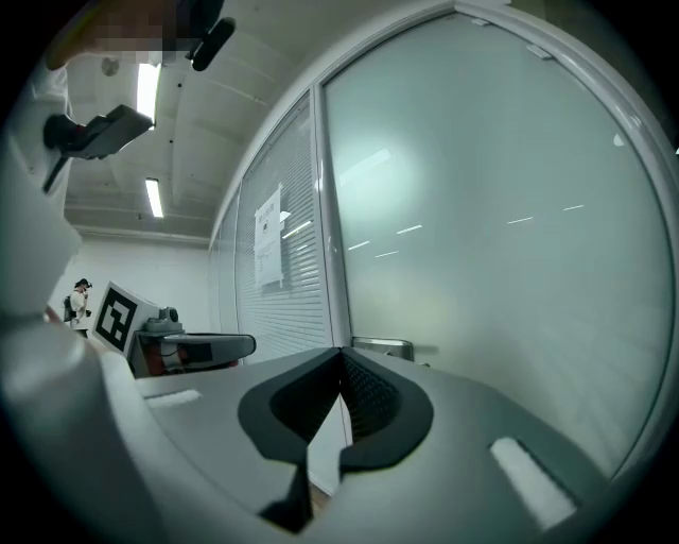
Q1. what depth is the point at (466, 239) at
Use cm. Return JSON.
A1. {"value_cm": 26.8}

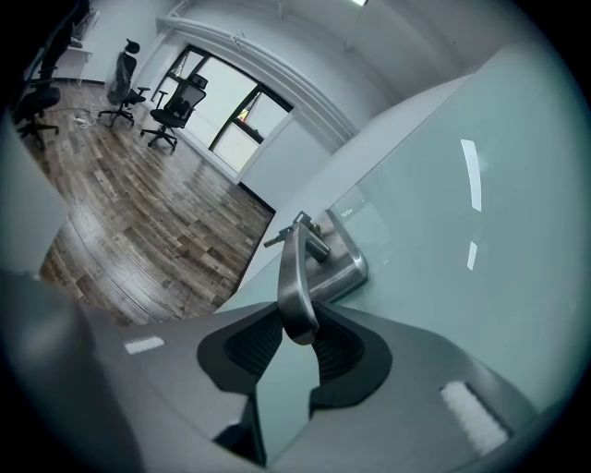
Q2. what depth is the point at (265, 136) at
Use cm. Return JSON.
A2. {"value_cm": 205.5}

